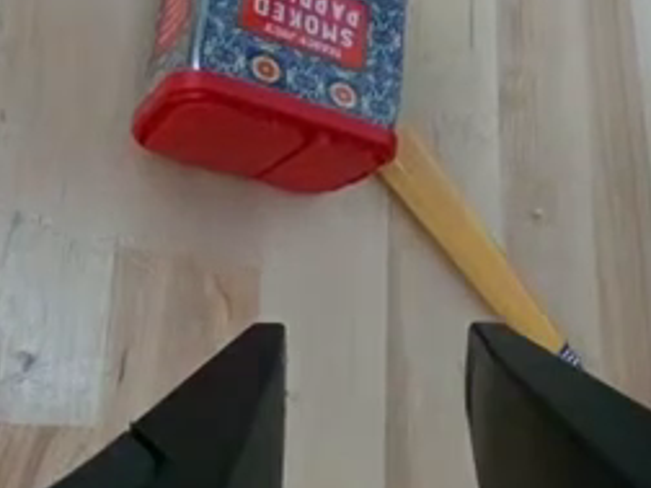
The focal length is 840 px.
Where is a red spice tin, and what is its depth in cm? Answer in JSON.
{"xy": [275, 86], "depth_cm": 21.0}
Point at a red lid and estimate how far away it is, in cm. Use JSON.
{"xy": [215, 122], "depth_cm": 21.1}
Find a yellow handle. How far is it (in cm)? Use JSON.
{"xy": [417, 176], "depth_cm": 27.3}
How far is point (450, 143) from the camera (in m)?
0.289
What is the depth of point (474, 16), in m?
0.308
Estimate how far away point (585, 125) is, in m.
0.322
